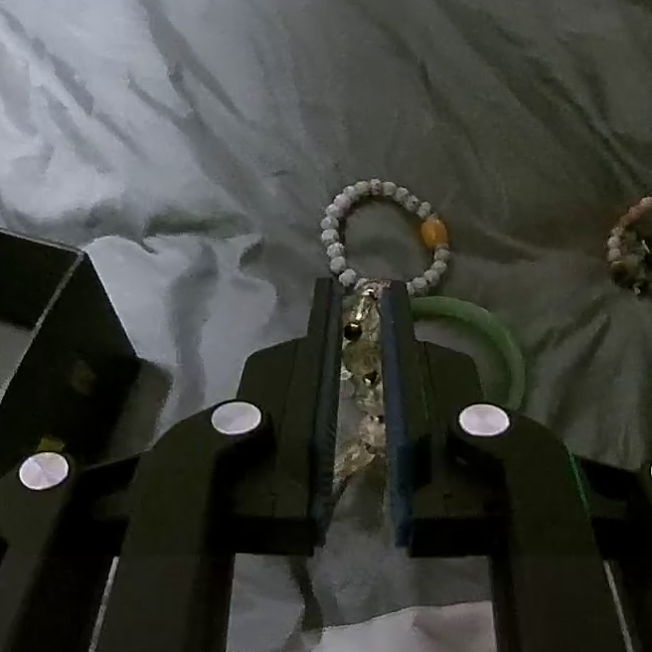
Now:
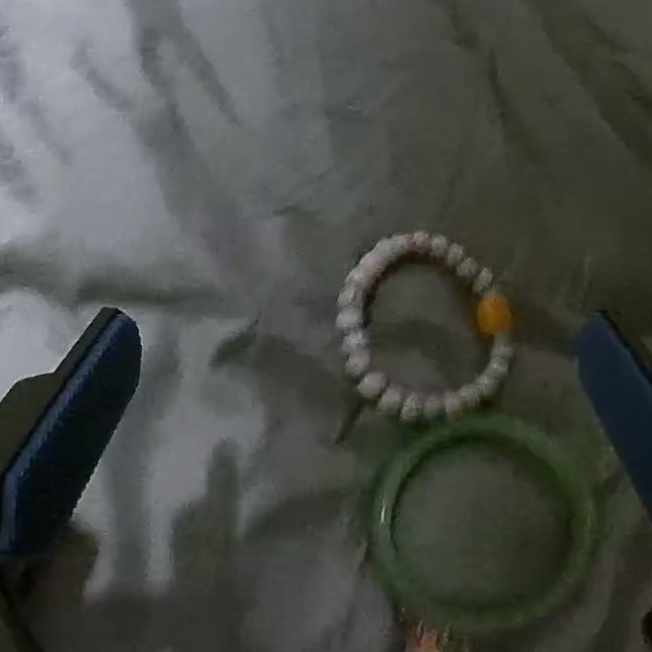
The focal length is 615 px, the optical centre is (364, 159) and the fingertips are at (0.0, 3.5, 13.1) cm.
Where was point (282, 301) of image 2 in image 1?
[282, 226]
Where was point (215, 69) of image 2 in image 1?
[221, 85]
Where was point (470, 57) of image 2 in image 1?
[405, 63]
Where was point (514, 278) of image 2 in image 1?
[447, 208]
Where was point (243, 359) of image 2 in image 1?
[258, 260]
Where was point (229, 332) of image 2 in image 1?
[248, 245]
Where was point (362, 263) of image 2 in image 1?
[335, 201]
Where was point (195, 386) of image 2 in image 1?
[228, 281]
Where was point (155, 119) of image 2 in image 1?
[187, 119]
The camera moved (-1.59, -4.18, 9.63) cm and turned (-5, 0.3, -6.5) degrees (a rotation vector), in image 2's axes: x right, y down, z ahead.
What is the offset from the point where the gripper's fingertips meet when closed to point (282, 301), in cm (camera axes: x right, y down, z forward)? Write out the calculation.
Same point in image 1: (282, 226)
Lens distortion: small
Corrected for the turn = (282, 226) rotated by (5, -0.3, 6.5) degrees = (275, 162)
Parallax in y = 162 - 301 = -139 px
Pixels from centre = 162 - 159 = 3 px
Depth = (focal length * move down - pixels from centre * move ahead) / parallax = (615 * (-4.18) - 3 * 9.63) / (-139) = (-2570.7 - 28.89) / (-139) = -2599.59 / (-139) = 18.7 cm
Right of the camera = (x - centre x) * depth / focal length = (282 - 364) * 18.7 / 615 = -2.5 cm
Down from the camera = (y - centre y) * depth / focal length = (301 - 159) * 18.7 / 615 = 4.3 cm
Offset = (right, down, depth) - fingertips = (-2.5, 4.3, 18.7) - (0.0, 3.5, 13.1) = (-2.5, 0.8, 5.6) cm
Between the fingers? no
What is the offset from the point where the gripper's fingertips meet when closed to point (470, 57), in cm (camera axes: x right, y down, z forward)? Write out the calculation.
Same point in image 1: (405, 63)
Lens distortion: small
Corrected for the turn = (405, 63) rotated by (5, -0.3, 6.5) degrees = (416, 12)
Parallax in x = 416 - 470 = -54 px
Pixels from centre = 416 - 364 = 52 px
Depth = (focal length * move right - pixels from centre * move ahead) / parallax = (615 * (-1.59) - 52 * 9.63) / (-54) = (-977.85 - 500.76) / (-54) = -1478.61 / (-54) = 27.4 cm
Right of the camera: about 4.8 cm
Down from the camera: about -4.7 cm
Offset = (right, down, depth) - fingertips = (4.8, -4.7, 27.4) - (0.0, 3.5, 13.1) = (4.8, -8.2, 14.3) cm
Between the fingers? no
